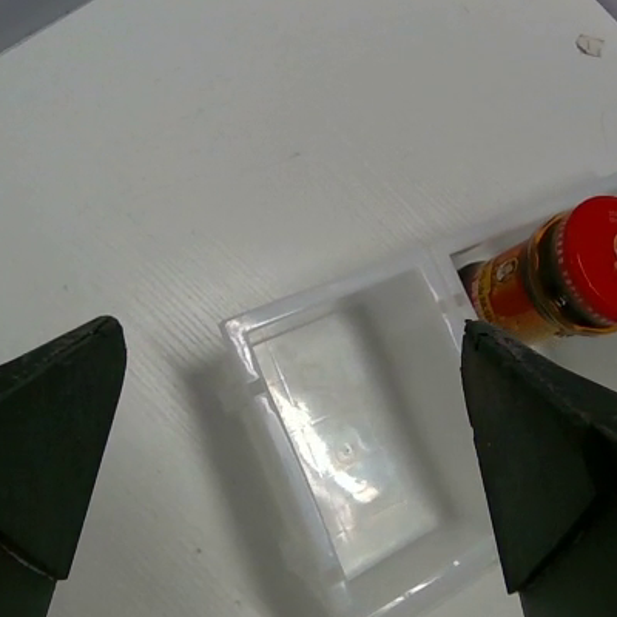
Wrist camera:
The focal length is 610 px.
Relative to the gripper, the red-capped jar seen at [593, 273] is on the right.
